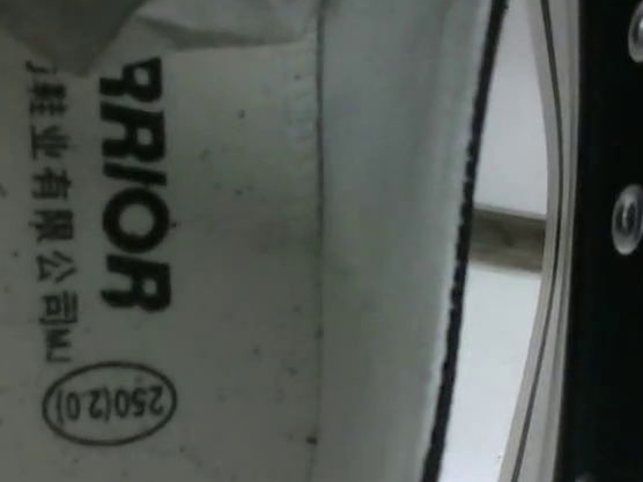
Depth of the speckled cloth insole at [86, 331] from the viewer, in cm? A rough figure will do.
about 13 centimetres
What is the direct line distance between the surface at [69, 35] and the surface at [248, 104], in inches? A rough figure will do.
about 1 inch
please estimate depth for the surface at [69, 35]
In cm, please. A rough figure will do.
about 13 centimetres
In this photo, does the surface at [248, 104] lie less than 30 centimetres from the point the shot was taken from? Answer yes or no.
yes
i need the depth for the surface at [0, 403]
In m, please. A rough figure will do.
about 0.13 metres
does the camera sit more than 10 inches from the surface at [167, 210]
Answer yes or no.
no
